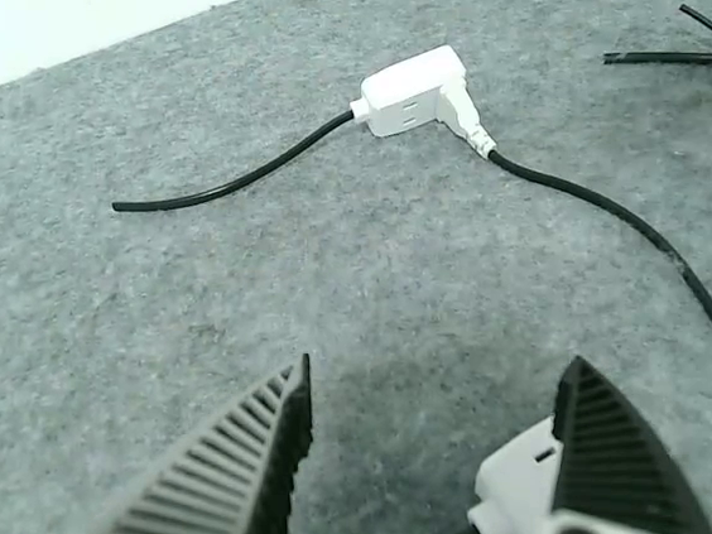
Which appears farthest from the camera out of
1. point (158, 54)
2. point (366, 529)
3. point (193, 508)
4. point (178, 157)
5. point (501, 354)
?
point (158, 54)

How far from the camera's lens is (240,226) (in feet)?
0.87

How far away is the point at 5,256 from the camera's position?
0.27 meters

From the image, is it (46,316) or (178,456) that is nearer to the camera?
(178,456)

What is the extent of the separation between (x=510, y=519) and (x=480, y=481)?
0.043 ft

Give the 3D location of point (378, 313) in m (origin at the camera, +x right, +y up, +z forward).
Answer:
(0.009, -0.019, 0.224)

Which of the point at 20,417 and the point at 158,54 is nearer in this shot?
the point at 20,417

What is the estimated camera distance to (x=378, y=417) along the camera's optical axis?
0.647 feet

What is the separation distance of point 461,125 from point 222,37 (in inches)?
7.61

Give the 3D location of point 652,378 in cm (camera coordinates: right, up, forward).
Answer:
(10.1, -3.8, 19.3)

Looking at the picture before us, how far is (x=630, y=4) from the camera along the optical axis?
0.34 meters

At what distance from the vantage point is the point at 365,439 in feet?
0.63

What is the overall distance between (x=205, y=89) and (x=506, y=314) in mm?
232

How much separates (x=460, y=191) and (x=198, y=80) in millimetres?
187

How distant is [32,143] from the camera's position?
0.33 metres

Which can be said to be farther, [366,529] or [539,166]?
[539,166]

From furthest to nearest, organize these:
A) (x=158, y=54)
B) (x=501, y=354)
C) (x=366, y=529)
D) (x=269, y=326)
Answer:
(x=158, y=54)
(x=269, y=326)
(x=501, y=354)
(x=366, y=529)

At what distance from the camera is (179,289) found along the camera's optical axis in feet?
0.81

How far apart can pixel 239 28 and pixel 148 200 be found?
16.2 centimetres

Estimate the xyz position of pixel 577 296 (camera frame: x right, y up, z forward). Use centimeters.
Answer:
(8.5, -1.1, 21.7)

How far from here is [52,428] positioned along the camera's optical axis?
0.21m

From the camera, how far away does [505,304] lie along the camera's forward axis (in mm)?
219

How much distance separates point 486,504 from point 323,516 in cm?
5.2
